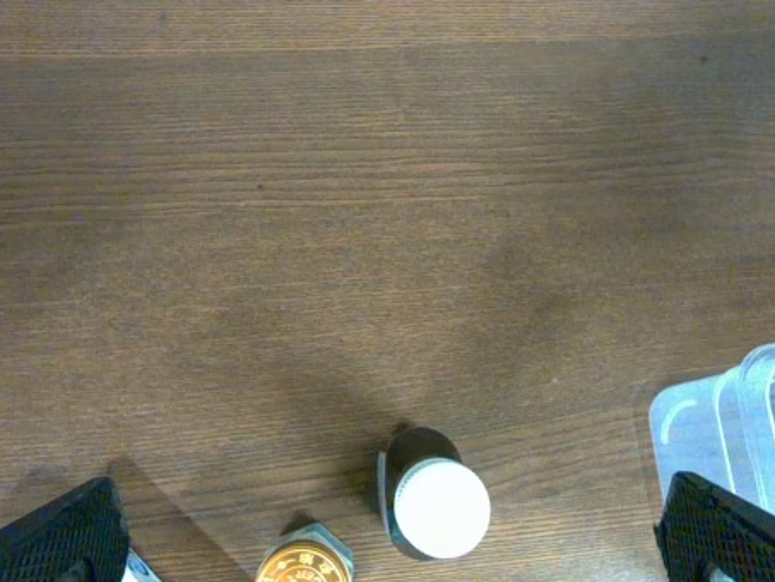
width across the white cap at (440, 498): 3.3 centimeters.
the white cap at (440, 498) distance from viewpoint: 17.8 centimeters.
